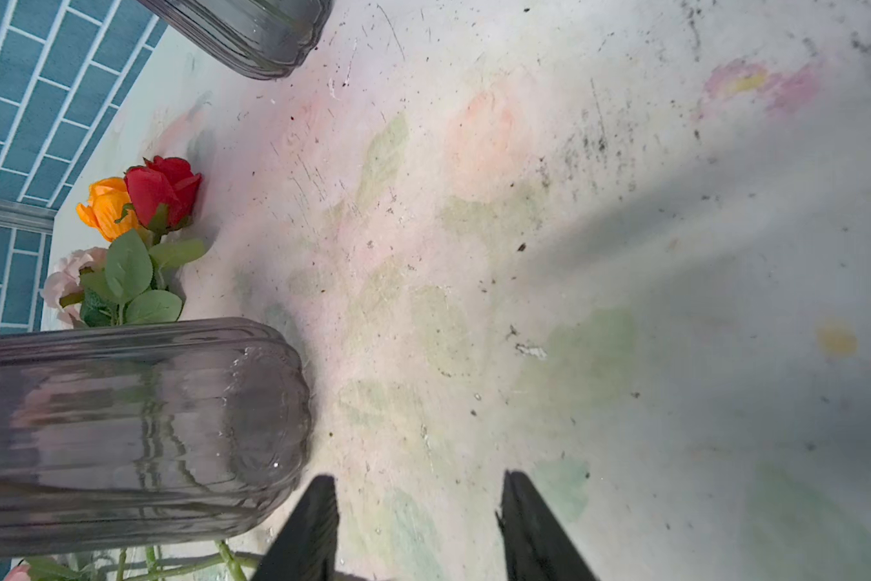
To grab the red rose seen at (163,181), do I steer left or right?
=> left
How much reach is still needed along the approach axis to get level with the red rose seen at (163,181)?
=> 27.9 cm
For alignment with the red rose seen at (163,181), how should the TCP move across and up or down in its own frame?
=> left by 19.9 cm and down by 2.9 cm
